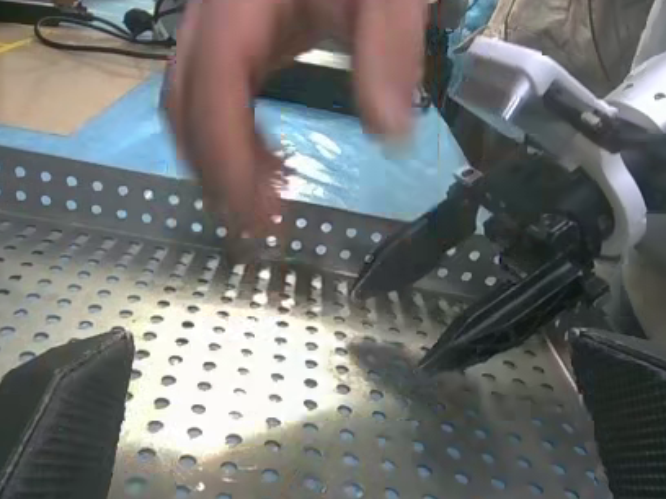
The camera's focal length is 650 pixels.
### Depth reading at the spot at pixel (549, 370)?
A) 5 centimeters B) 18 centimeters C) 33 centimeters D) 9 centimeters
C

### Please tell me whether the spot at pixel (333, 240) or the spot at pixel (98, 126) is farther from the camera.
A) the spot at pixel (98, 126) B) the spot at pixel (333, 240)
A

### Order the spot at pixel (74, 185) and the spot at pixel (642, 147) by distance to the camera: which is closest?
A) the spot at pixel (642, 147) B) the spot at pixel (74, 185)
A

